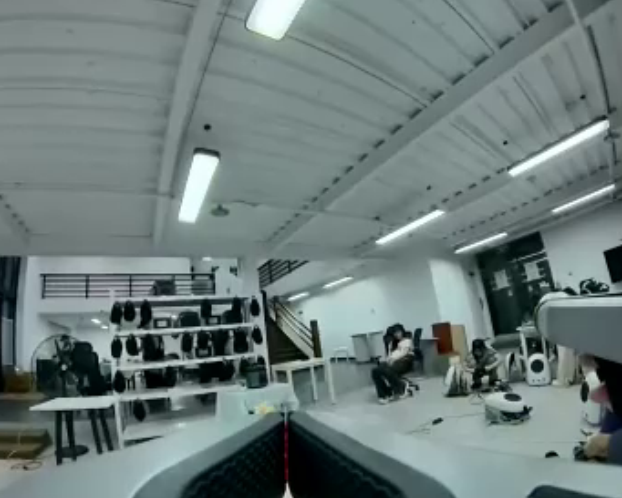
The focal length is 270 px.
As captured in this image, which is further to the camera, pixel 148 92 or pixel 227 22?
pixel 148 92

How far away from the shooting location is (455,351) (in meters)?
4.973

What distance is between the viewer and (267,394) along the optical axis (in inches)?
102.97

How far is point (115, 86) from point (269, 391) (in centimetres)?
300.9

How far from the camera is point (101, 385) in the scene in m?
2.919

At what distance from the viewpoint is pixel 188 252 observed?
4.051 m

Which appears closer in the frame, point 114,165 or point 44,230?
point 114,165

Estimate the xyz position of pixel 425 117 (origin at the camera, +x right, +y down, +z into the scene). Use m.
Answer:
(1.007, -1.157, 2.241)

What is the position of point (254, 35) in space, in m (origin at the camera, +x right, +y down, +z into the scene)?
(-0.319, -1.306, 1.441)

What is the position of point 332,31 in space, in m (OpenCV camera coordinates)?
(0.153, -1.355, 1.496)

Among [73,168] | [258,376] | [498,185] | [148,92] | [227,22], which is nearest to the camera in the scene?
[227,22]

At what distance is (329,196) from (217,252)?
2.081 meters

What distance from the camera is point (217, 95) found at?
1.828 meters

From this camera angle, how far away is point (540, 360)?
2826mm

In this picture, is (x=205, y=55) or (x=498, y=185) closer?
(x=205, y=55)

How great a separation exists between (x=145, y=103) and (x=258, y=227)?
2654mm

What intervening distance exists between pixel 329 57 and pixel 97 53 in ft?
4.827

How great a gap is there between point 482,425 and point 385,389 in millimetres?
1814

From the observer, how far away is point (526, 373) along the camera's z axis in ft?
9.900

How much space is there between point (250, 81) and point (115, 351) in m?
3.123

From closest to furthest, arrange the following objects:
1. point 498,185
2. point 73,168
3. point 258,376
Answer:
point 73,168, point 258,376, point 498,185

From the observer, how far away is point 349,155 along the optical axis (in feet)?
9.307

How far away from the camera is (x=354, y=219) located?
445.7 centimetres
